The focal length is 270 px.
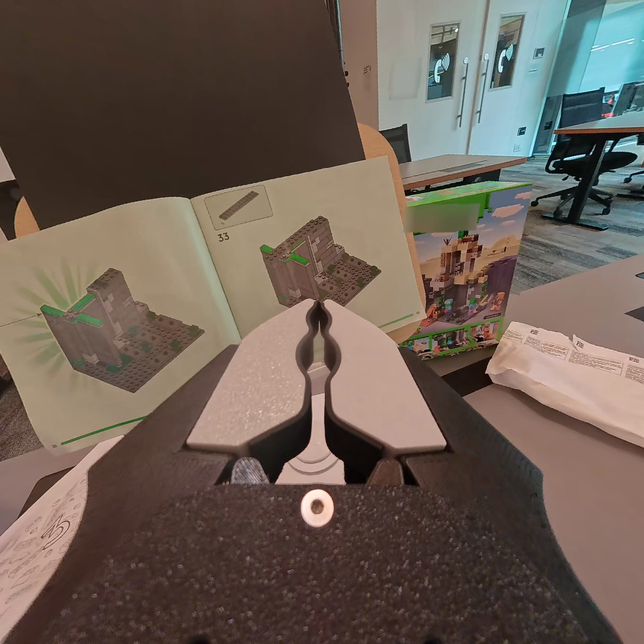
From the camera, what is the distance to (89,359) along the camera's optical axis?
0.226m

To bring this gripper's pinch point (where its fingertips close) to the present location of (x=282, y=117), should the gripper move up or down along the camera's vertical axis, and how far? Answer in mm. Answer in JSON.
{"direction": "up", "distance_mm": 177}

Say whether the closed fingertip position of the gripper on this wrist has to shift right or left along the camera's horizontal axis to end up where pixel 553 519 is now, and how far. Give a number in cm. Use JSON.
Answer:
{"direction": "right", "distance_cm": 24.4}

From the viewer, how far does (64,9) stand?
0.200 metres

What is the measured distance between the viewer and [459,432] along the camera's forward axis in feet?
0.220

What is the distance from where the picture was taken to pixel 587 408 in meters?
0.343

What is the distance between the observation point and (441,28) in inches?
146.09

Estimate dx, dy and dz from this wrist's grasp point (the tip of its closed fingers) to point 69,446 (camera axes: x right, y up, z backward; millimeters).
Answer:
(-218, -117, -91)

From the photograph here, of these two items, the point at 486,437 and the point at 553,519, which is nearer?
the point at 486,437

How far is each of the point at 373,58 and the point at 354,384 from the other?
5.210m

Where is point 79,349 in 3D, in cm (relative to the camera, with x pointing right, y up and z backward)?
(-20.0, -2.3, -22.4)

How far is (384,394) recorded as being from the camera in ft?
0.253

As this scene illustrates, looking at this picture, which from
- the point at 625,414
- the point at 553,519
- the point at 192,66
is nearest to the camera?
the point at 192,66

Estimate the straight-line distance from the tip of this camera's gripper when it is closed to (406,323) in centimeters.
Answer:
18.5

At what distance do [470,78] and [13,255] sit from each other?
594.2 centimetres

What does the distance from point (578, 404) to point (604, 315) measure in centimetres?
31.6

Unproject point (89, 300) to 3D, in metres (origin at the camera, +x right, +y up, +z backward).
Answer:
(-0.188, 0.017, -0.218)

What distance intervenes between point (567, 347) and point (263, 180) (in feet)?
1.775

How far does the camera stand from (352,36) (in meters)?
3.834

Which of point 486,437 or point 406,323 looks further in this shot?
point 406,323

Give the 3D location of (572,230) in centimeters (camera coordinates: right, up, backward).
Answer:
(230.7, 84.5, -248.9)

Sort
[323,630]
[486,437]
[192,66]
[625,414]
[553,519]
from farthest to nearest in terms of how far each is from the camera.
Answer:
1. [625,414]
2. [553,519]
3. [192,66]
4. [486,437]
5. [323,630]

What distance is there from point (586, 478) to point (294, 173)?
460 mm

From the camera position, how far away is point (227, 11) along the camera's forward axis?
0.228 m

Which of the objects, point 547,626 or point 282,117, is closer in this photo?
point 547,626

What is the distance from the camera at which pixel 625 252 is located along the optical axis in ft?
6.689

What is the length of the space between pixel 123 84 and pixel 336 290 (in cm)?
23.9
